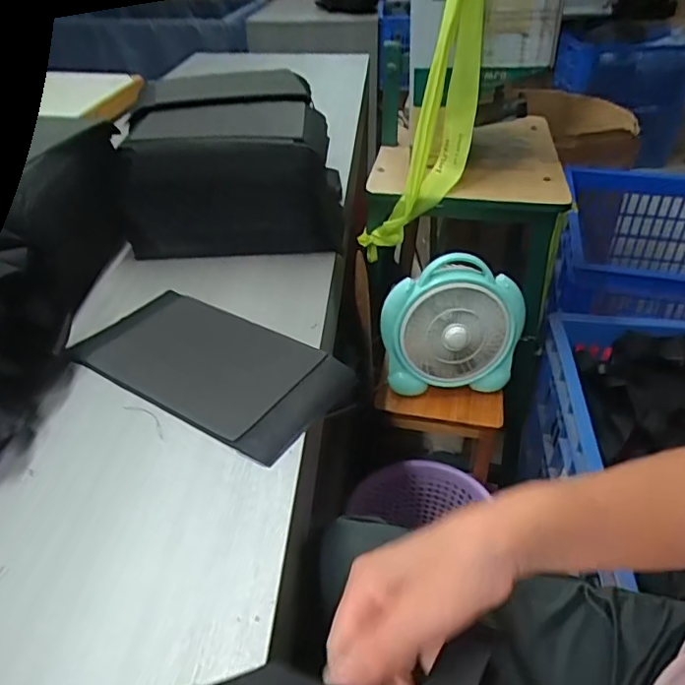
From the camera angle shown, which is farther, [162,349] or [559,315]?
[559,315]

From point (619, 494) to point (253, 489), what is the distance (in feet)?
0.934

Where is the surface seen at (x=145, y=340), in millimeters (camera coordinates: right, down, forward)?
(-226, -3, 637)

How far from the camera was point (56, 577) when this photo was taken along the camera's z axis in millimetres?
421

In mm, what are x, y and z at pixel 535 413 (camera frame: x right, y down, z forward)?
(417, 154, 1200)

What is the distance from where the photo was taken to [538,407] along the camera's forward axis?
118.6 centimetres

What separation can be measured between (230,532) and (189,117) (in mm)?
573

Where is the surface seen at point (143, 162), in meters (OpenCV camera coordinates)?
(-0.248, -0.224, 0.693)

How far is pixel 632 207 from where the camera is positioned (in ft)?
5.432

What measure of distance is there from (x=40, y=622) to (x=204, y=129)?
62.2cm

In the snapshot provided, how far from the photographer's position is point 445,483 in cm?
105.1

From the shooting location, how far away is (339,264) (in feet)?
2.641

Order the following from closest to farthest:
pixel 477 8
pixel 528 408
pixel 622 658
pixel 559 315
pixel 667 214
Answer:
pixel 622 658
pixel 477 8
pixel 559 315
pixel 528 408
pixel 667 214

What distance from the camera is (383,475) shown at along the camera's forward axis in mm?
1027

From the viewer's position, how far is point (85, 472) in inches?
19.49

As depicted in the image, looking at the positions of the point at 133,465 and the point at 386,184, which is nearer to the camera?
the point at 133,465

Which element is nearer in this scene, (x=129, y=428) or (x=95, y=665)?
(x=95, y=665)

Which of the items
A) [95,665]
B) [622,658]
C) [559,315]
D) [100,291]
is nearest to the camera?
[95,665]

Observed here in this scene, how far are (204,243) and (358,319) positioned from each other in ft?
0.881

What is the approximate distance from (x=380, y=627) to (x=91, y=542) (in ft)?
0.855

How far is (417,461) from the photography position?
1046mm

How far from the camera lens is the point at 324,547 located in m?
0.528

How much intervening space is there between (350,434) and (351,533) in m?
0.483
